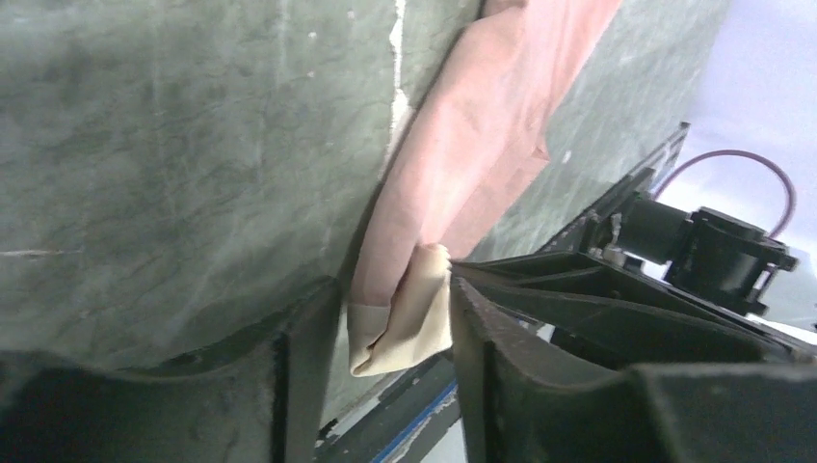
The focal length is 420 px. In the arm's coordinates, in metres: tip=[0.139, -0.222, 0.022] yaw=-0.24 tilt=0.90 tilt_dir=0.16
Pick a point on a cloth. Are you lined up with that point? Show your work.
Cloth: pixel (472, 154)
Where the gripper would land if lowered vertically: (380, 277)
Gap right in the picture ≈ 0.054 m
Gap up in the picture ≈ 0.031 m
Picture right, in the arm's axes = (cos(yaw), sin(yaw)) = (cos(-0.24), sin(-0.24)) = (0.971, -0.238)
Picture up, in the arm's axes = (-sin(yaw), cos(yaw)) = (0.238, 0.971)
Move = gap right × picture right + gap up × picture up = 0.054 × (0.971, -0.238) + 0.031 × (0.238, 0.971) = (0.060, 0.017) m
New position = tip + move = (0.139, -0.222) + (0.060, 0.017) = (0.199, -0.205) m
Distance to move = √(0.060² + 0.017²) = 0.062 m
Lined up (within 0.02 m)? 0.062 ≥ 0.02, so no
